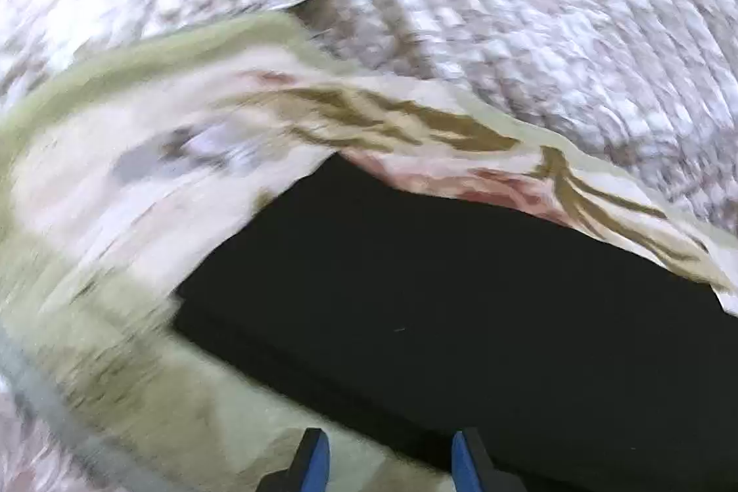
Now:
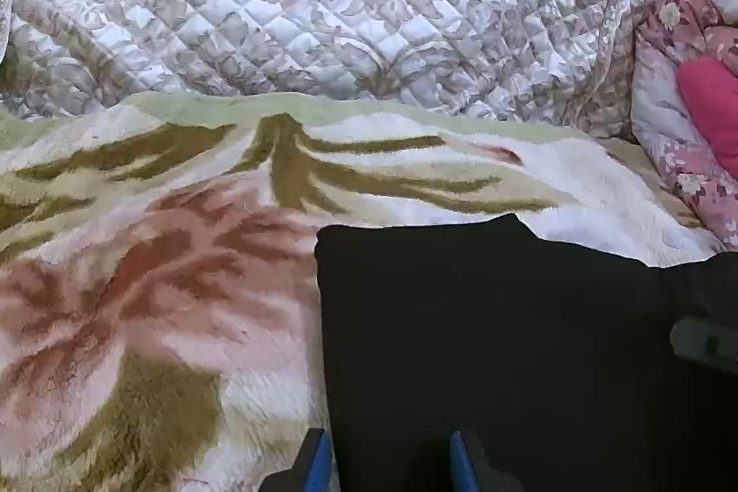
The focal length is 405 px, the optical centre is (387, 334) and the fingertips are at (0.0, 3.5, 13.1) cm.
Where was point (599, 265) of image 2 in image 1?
out of view
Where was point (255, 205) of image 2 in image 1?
[552, 206]
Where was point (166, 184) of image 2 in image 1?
[476, 161]
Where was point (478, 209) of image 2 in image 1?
[683, 274]
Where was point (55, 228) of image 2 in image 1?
[394, 147]
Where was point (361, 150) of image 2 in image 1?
[610, 200]
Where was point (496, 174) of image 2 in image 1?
[697, 255]
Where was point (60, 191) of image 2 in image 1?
[396, 123]
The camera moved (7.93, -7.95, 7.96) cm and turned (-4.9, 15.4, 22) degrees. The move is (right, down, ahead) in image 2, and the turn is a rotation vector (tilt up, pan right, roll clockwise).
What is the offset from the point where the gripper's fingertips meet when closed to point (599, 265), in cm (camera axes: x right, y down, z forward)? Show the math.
Match in image 1: out of view, so can't triangulate
Depth ≈ 22.2 cm
Right of the camera ≈ 13.0 cm
Down from the camera ≈ -4.2 cm
Offset = (right, down, depth) - fingertips = (13.0, -4.2, 22.2) - (0.0, 3.5, 13.1) = (13.0, -7.7, 9.1) cm
Between the fingers? no
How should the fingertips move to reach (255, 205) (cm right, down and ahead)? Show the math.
Match in image 1: (552, 206)
Lens distortion: too large to triangulate
Depth ≈ 22.6 cm
Right of the camera ≈ -7.9 cm
Down from the camera ≈ -7.8 cm
Offset = (right, down, depth) - fingertips = (-7.9, -7.8, 22.6) - (0.0, 3.5, 13.1) = (-7.9, -11.3, 9.5) cm
Between the fingers? no
